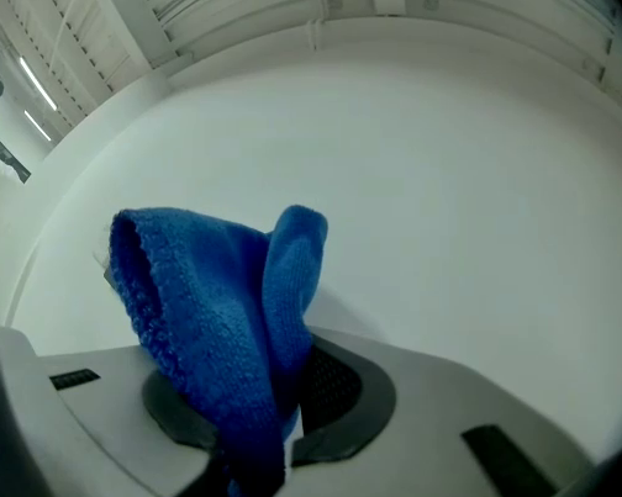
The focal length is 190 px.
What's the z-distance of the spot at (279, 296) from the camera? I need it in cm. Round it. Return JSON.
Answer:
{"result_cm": 8}
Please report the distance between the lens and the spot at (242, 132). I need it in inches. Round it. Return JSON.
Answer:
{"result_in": 10}
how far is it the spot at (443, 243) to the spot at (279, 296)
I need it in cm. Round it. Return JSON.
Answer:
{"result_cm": 10}
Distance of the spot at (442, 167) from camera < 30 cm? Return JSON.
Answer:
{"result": true}
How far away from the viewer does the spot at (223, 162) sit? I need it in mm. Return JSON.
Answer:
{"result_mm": 217}
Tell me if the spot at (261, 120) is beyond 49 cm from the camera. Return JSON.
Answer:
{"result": false}
